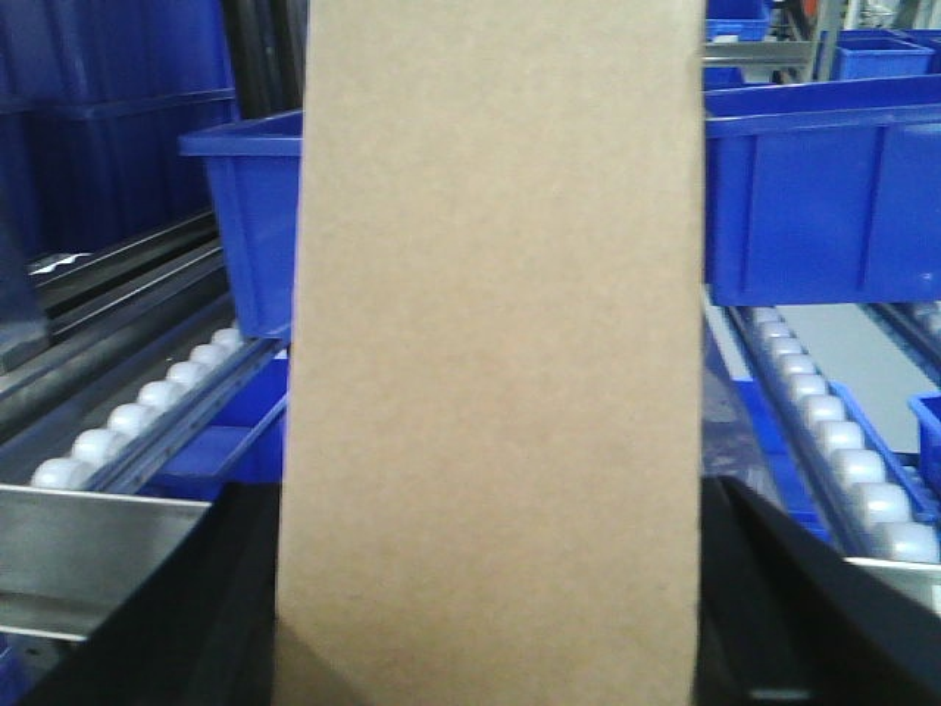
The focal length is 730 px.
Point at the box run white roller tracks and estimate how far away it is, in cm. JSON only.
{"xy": [133, 421], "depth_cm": 49.7}
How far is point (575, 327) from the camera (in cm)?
8.5
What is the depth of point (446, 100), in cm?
8.7
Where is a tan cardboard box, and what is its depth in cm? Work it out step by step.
Pixel: (491, 355)
Endpoints: (293, 350), (700, 355)
Span in the image = √((700 − 293)² + (355 − 350)²) = 407 px
Actual span ≈ 4.8 cm
Depth = focal length × actual span ÷ span in the image = 730 × 4.8 ÷ 407 = 8.6 cm
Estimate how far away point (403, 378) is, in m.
0.086
